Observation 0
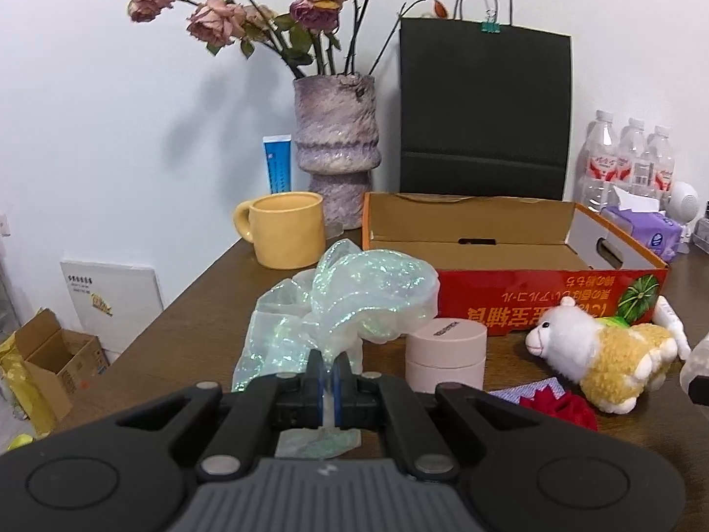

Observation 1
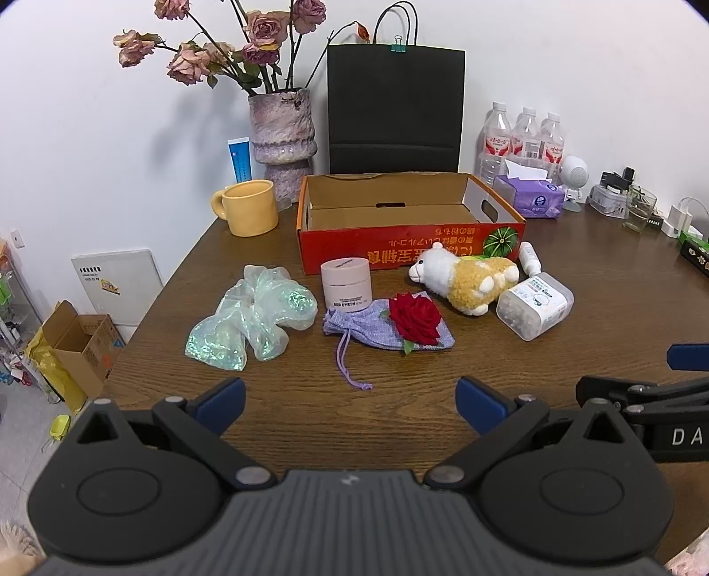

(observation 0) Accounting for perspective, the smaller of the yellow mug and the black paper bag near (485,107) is the yellow mug.
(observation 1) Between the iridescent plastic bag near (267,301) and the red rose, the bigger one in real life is the iridescent plastic bag.
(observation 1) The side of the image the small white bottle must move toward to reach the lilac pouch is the left.
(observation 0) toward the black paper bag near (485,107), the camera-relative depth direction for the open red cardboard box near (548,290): farther
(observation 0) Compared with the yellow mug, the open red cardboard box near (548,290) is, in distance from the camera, closer.
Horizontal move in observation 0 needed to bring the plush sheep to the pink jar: left.
